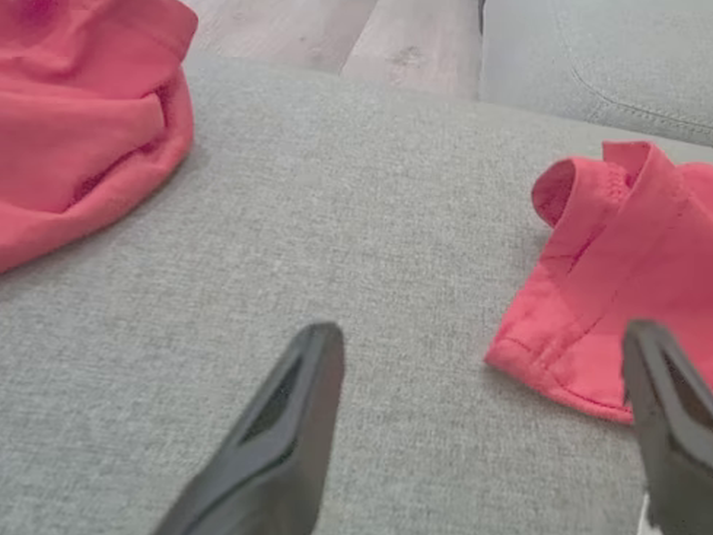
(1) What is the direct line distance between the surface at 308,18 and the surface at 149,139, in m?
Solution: About 1.474 metres, straight-line.
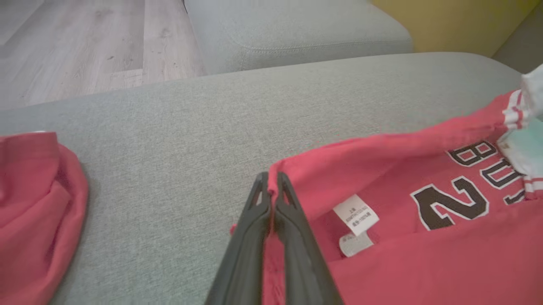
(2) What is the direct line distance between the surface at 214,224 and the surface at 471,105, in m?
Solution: About 0.371 metres, straight-line.
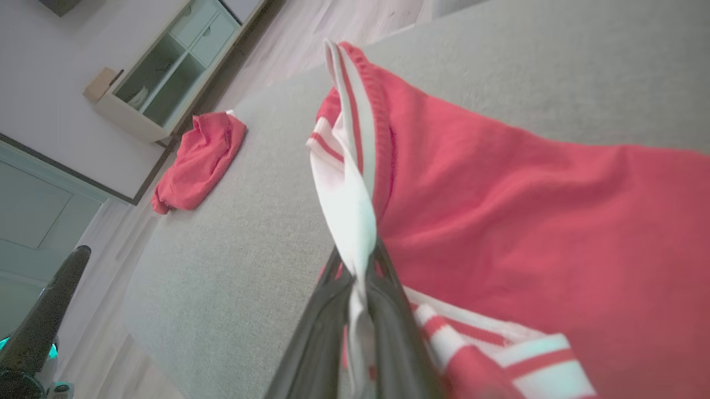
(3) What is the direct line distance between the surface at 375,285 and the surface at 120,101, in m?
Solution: About 2.033 metres, straight-line.
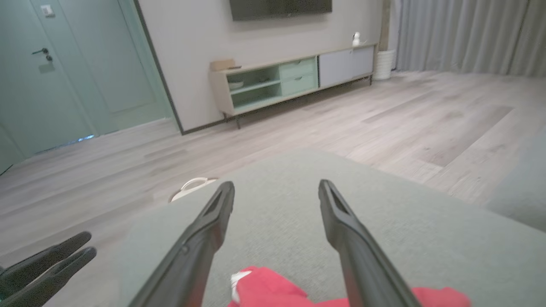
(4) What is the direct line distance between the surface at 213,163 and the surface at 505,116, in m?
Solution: About 2.050 metres, straight-line.
